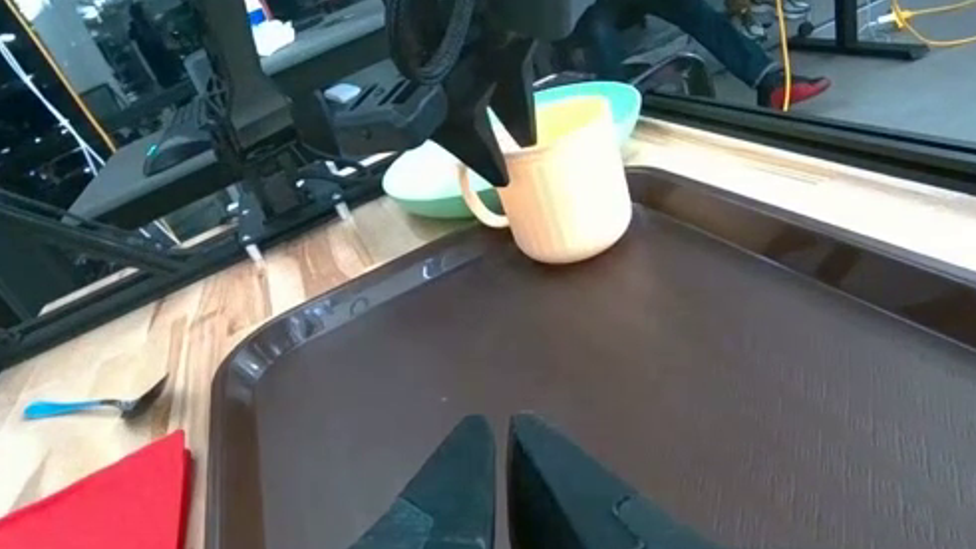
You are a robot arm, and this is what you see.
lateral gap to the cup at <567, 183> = right: 73 millimetres
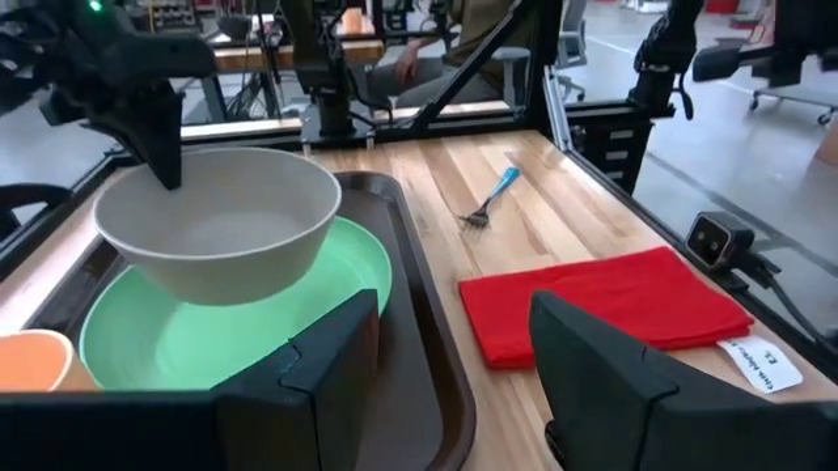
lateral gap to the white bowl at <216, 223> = left: 191 millimetres
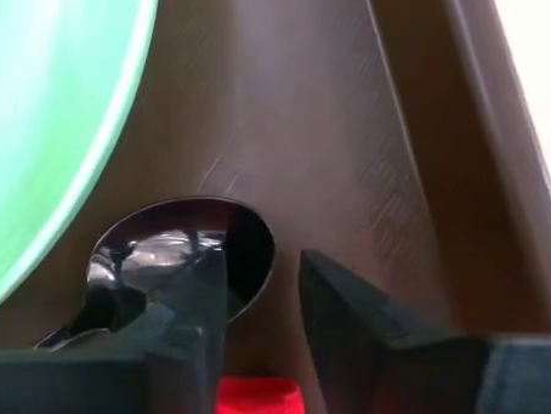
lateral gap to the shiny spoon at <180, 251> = left: 24 millimetres
